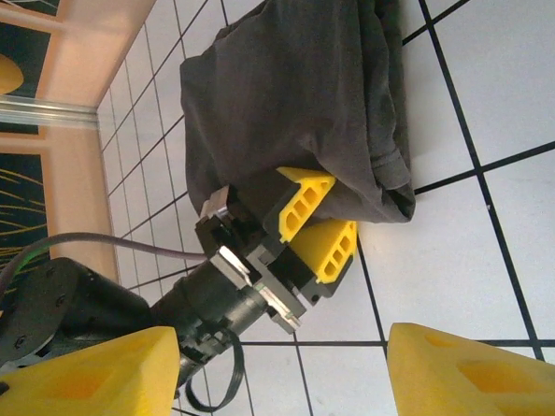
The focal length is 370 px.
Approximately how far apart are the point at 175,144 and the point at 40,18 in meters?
0.302

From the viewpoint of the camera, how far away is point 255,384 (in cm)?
40.1

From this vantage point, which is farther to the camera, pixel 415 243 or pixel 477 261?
pixel 415 243

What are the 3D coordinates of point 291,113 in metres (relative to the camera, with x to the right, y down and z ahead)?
(0.010, -0.067, 0.262)

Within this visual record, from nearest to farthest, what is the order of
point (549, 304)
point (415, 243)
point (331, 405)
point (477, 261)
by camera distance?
point (549, 304) → point (477, 261) → point (415, 243) → point (331, 405)

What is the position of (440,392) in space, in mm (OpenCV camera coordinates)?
(29, 32, 65)

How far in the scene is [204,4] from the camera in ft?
1.458

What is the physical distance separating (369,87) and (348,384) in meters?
0.232

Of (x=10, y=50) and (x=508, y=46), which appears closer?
(x=508, y=46)

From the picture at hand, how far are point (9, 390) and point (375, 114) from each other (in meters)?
0.212

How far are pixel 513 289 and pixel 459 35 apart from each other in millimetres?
153

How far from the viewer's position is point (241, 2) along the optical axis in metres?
0.386

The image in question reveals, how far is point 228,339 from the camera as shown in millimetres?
245

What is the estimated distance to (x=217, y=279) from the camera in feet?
0.785

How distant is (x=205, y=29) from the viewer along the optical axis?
1.455 ft

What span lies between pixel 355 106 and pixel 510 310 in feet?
0.485

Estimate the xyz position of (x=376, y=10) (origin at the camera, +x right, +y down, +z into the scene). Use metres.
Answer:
(0.067, -0.134, 0.249)

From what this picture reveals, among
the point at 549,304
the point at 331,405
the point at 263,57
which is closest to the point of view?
the point at 549,304

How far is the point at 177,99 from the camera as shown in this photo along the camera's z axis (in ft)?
1.670

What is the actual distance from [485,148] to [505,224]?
46mm

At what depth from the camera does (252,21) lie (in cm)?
28.2

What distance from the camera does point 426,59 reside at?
0.239m

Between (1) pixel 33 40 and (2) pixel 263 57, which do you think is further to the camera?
(1) pixel 33 40
